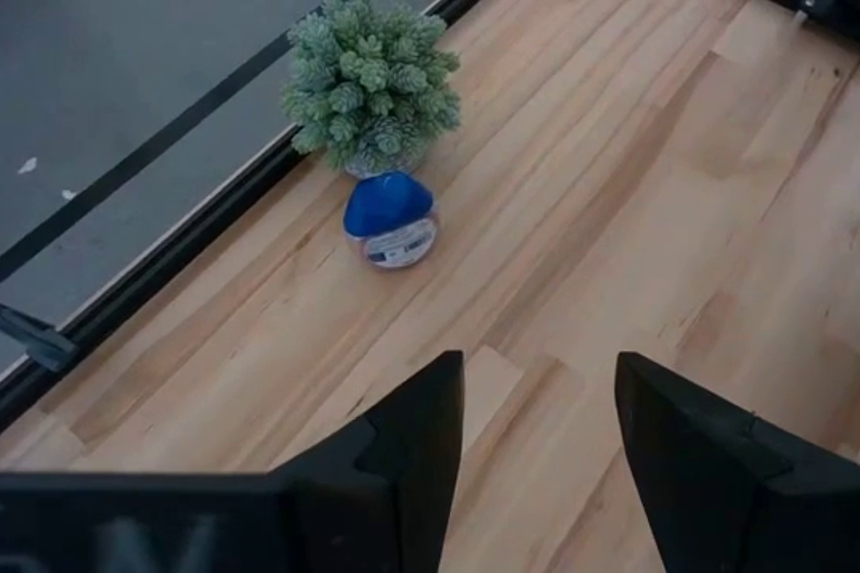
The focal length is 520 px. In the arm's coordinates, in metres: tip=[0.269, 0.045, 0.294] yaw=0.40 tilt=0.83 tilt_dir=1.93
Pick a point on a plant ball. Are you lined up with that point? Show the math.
Plant ball: pixel (372, 79)
Going straight down, the gripper lands at: (495, 506)
Offset right in the image ≈ -0.096 m
Offset up in the image ≈ 0.274 m
Image right, in the arm's axes = (cos(yaw), sin(yaw)) = (cos(0.40), sin(0.40)) = (0.921, 0.389)
Image up, in the arm's axes = (-sin(yaw), cos(yaw)) = (-0.389, 0.921)
Move = offset right × image right + offset up × image up = -0.096 × (0.921, 0.389) + 0.274 × (-0.389, 0.921) = (-0.195, 0.215) m
Target = tip + move = (0.269, 0.045) + (-0.195, 0.215) = (0.074, 0.260) m
Length of the move = √((-0.195)² + 0.215²) = 0.290 m
Lined up (within 0.02 m)? 0.290 ≥ 0.02, so no
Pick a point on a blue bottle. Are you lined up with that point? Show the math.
Blue bottle: pixel (390, 221)
Going straight down, the gripper lands at: (495, 506)
Offset right in the image ≈ -0.082 m
Offset up in the image ≈ 0.188 m
Image right, in the arm's axes = (cos(yaw), sin(yaw)) = (cos(0.40), sin(0.40)) = (0.921, 0.389)
Image up, in the arm's axes = (-sin(yaw), cos(yaw)) = (-0.389, 0.921)
Move = offset right × image right + offset up × image up = -0.082 × (0.921, 0.389) + 0.188 × (-0.389, 0.921) = (-0.149, 0.141) m
Target = tip + move = (0.269, 0.045) + (-0.149, 0.141) = (0.120, 0.186) m
Length of the move = √((-0.149)² + 0.141²) = 0.205 m
Lined up (within 0.02 m)? 0.205 ≥ 0.02, so no
